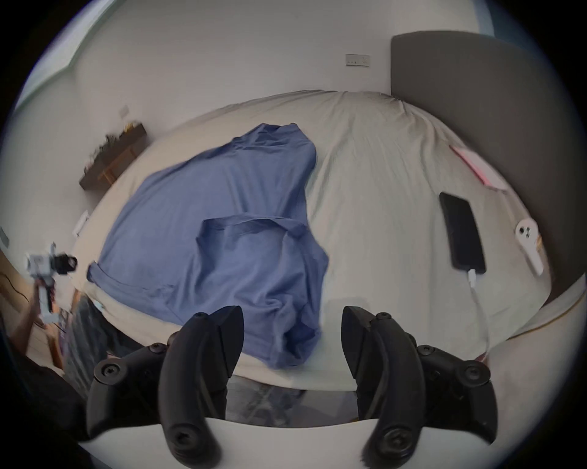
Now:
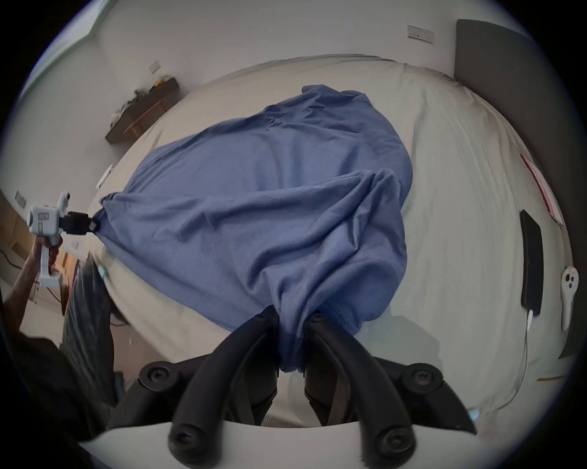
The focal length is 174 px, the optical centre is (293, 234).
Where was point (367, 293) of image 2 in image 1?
[282, 276]
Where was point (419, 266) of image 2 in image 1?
[326, 255]
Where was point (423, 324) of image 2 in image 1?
[336, 294]
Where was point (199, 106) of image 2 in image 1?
[166, 157]
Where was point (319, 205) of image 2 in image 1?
[252, 229]
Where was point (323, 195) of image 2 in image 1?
[254, 222]
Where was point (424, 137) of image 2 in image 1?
[339, 162]
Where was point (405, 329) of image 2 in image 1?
[321, 299]
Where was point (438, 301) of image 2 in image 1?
[346, 277]
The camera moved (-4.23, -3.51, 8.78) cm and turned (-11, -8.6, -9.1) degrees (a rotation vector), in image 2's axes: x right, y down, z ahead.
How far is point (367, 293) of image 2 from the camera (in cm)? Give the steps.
In image 1: (282, 276)
Lens distortion: too large to triangulate
Depth ≈ 11.8 cm
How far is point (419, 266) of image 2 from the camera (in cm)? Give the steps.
In image 1: (326, 255)
Lens distortion: too large to triangulate
Depth ≈ 13.3 cm
